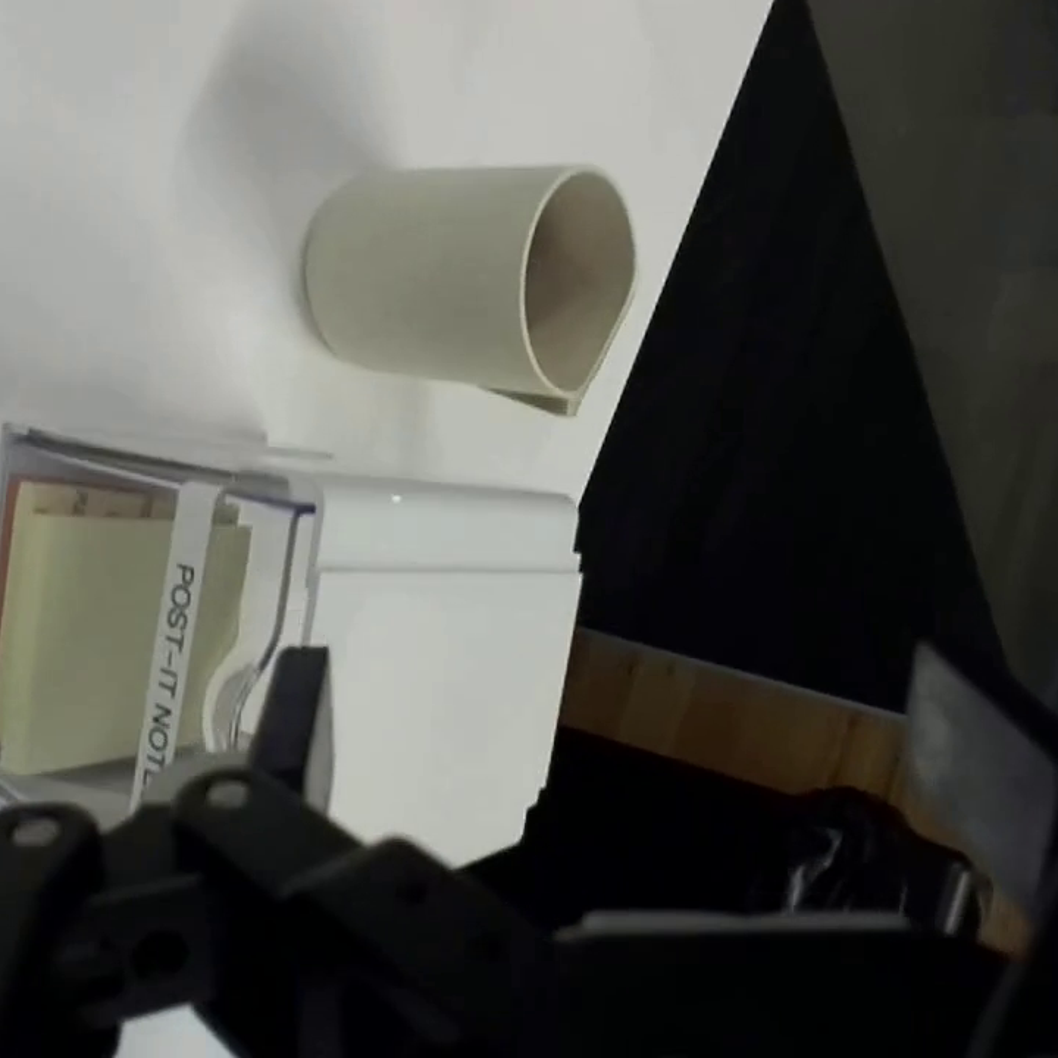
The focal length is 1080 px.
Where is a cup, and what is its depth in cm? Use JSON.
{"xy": [466, 259], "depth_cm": 35.6}
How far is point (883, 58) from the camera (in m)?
2.83
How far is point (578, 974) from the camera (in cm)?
8.2
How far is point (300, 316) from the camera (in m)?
0.41
